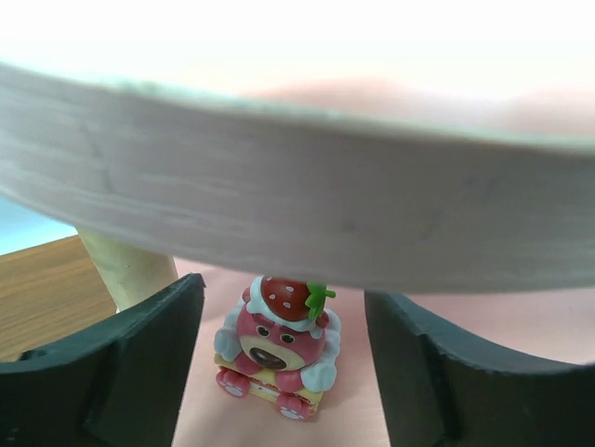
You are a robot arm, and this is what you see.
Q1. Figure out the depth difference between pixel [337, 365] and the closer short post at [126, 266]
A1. 4.1 centimeters

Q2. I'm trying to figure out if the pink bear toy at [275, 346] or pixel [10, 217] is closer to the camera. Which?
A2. The pink bear toy at [275, 346]

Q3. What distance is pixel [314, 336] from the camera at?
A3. 13.5 centimeters

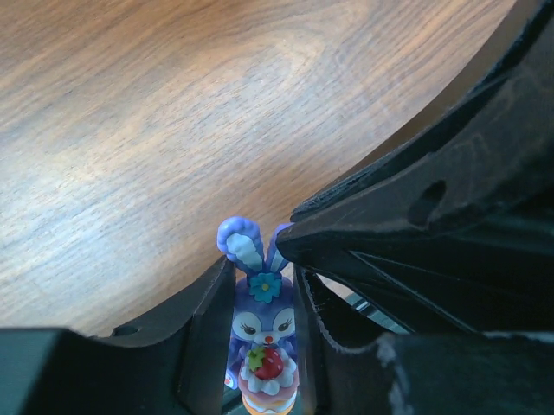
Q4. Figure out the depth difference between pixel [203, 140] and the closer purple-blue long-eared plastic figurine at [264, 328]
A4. 8.7 centimeters

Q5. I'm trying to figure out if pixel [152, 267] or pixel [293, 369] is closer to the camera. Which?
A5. Pixel [293, 369]

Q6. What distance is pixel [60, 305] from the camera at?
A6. 21.9 centimeters

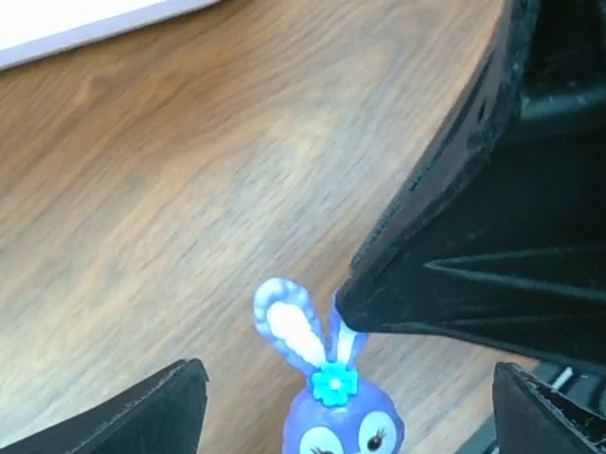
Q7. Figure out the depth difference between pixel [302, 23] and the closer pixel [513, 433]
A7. 20.0 centimeters

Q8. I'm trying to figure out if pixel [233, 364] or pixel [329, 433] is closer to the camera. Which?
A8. Pixel [329, 433]

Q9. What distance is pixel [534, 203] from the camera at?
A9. 10.8 centimeters

